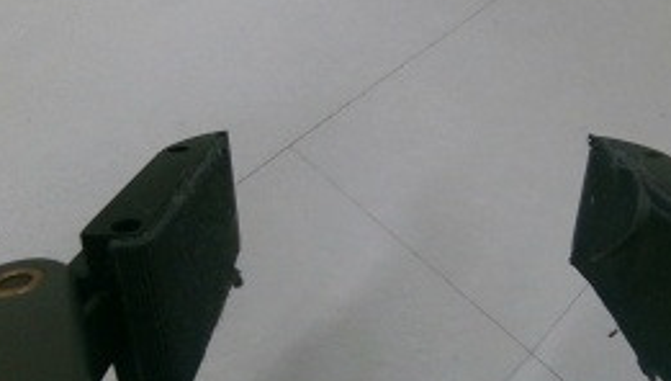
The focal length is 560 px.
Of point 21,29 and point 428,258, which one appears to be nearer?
point 428,258

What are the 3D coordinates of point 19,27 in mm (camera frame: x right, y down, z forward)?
(-112, -58, 208)

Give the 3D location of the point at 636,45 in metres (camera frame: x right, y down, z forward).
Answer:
(0.112, -0.054, 0.203)

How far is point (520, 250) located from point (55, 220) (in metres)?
0.133

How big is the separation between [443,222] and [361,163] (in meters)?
0.032

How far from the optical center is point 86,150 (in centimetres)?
17.7

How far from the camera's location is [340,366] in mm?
138

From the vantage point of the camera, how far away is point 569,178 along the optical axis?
169 mm

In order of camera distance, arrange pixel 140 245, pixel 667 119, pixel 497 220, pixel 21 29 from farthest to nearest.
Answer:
pixel 21 29
pixel 667 119
pixel 497 220
pixel 140 245

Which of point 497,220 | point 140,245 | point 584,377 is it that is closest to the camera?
point 140,245

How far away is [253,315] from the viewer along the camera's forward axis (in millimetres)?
146

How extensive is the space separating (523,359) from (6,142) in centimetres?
16.5

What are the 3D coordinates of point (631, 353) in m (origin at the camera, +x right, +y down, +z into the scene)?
(0.077, 0.042, 0.137)

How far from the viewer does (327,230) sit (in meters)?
0.160

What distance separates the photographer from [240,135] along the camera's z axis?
180 mm

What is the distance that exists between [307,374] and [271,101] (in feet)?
0.301

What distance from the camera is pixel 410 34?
0.206 metres

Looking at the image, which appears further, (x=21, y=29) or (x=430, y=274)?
(x=21, y=29)

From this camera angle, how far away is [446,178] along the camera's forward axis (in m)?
0.170

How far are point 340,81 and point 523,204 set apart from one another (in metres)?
0.074

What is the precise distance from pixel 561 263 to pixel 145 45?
0.157 m

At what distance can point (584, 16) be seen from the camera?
0.211 metres

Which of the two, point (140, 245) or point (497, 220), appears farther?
point (497, 220)
